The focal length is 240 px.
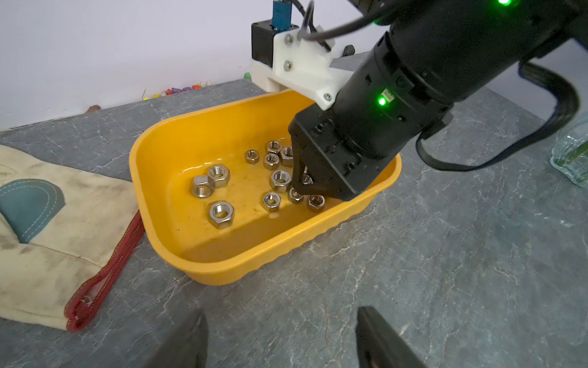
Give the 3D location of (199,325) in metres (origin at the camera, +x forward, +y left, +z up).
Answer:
(0.087, 0.035, -0.049)

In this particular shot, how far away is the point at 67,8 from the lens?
0.901 feet

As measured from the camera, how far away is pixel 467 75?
0.118 m

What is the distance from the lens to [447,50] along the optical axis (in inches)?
4.43

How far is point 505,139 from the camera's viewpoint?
429 mm

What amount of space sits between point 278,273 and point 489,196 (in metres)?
0.299

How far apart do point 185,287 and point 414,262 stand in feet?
0.745

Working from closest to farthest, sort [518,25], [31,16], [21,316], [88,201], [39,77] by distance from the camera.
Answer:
[518,25]
[21,316]
[88,201]
[31,16]
[39,77]

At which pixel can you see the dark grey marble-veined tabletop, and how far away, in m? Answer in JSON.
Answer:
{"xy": [454, 268], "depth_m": 0.264}

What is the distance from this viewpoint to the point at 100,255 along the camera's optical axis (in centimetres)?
20.3

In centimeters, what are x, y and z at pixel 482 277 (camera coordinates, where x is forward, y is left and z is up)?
(26.3, -19.2, -9.0)

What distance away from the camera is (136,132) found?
313 millimetres

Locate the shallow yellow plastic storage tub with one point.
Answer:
[267, 259]

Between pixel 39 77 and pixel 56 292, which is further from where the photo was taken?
pixel 39 77

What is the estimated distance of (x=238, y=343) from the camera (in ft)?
0.630

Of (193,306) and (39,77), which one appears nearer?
(193,306)

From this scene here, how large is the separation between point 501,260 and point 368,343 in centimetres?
28.0

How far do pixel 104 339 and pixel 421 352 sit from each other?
254 millimetres

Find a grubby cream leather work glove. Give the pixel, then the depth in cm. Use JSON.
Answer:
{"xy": [24, 230], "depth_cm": 20.6}

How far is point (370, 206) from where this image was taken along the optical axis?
298 millimetres
